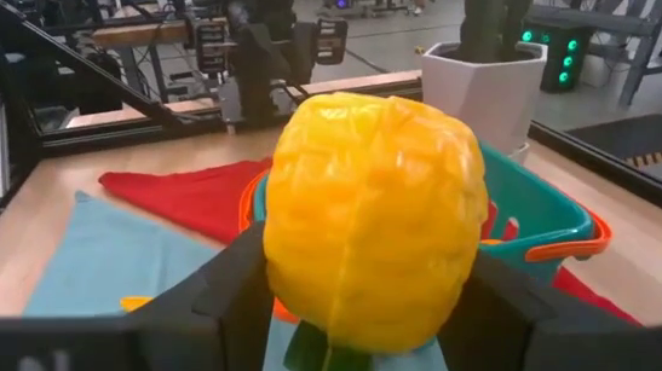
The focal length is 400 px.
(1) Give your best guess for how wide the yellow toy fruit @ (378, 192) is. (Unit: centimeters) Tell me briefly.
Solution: roughly 4.3 centimetres
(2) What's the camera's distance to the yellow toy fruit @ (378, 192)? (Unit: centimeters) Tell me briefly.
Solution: It's 6.9 centimetres away.
